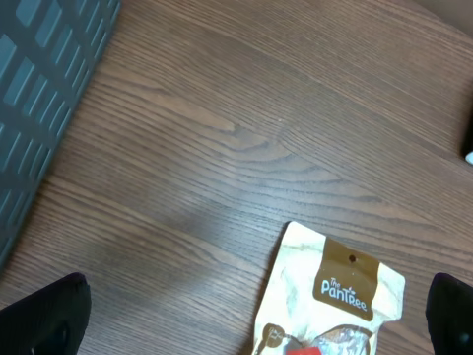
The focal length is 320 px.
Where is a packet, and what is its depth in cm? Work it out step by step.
Position in the image: (334, 291)
Edge pixels: (267, 286), (381, 324)
Apparent size = sqrt((381 - 267)^2 + (324 - 286)^2) = 120 px
True size ≈ 12.3 cm
Depth = focal length * true size / apparent size = 320 * 12.3 / 120 = 32.8 cm
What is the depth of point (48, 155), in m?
0.274
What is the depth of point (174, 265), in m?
0.311
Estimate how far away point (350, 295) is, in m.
0.320
